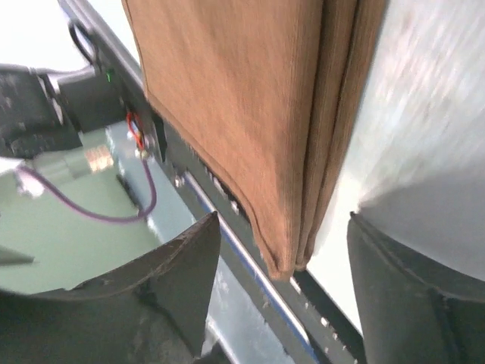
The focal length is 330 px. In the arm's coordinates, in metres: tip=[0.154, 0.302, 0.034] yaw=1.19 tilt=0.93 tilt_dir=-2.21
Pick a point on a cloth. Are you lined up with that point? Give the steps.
Cloth: at (256, 64)
Spot straight below the gripper: (291, 214)
Error right in the picture ~ -0.035 m
Error up in the picture ~ 0.058 m
Picture right, in the arm's axes = (cos(yaw), sin(yaw)) = (cos(1.19), sin(1.19)) = (0.372, 0.928)
Picture up, in the arm's axes = (-sin(yaw), cos(yaw)) = (-0.928, 0.372)
Move = error right * picture right + error up * picture up = -0.035 * (0.372, 0.928) + 0.058 * (-0.928, 0.372) = (-0.067, -0.011) m
Goal = tip + move = (0.154, 0.302) + (-0.067, -0.011) = (0.087, 0.291) m
Distance to move = sqrt((-0.067)**2 + (-0.011)**2) = 0.068 m
Lined up (within 0.02 m)? 0.068 >= 0.02, so no
